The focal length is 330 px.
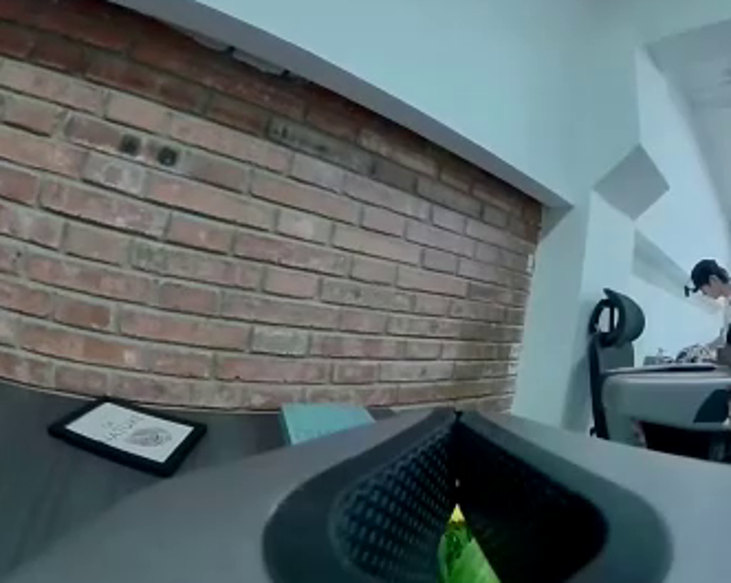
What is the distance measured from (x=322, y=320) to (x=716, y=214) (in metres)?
4.33

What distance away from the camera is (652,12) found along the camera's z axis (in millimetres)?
655

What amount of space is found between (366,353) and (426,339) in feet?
0.55

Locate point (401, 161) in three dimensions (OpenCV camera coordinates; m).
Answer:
(0.077, -0.307, 0.750)

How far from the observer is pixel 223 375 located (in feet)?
2.09

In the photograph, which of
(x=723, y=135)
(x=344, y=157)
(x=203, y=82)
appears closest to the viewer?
(x=203, y=82)

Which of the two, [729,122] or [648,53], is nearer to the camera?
[648,53]

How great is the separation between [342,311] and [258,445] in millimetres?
311

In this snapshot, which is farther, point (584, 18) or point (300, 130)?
point (584, 18)

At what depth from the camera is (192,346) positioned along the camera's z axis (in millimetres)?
609

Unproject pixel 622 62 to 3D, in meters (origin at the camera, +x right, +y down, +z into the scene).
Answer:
(0.822, -0.779, 0.737)

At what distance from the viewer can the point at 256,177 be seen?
0.62 metres

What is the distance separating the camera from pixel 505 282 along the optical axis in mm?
953

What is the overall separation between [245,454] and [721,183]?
16.275 feet

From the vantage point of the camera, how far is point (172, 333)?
0.59 metres

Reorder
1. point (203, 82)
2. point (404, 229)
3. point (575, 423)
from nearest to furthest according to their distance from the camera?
point (203, 82) → point (404, 229) → point (575, 423)

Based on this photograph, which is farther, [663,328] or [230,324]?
[663,328]

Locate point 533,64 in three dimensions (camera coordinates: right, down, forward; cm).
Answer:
(45.1, -65.4, 73.4)

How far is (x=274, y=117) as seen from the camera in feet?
2.01

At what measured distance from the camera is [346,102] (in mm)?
668

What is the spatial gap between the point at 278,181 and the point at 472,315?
611mm

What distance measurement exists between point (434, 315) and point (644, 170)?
2.768 ft

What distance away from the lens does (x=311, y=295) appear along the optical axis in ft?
2.29
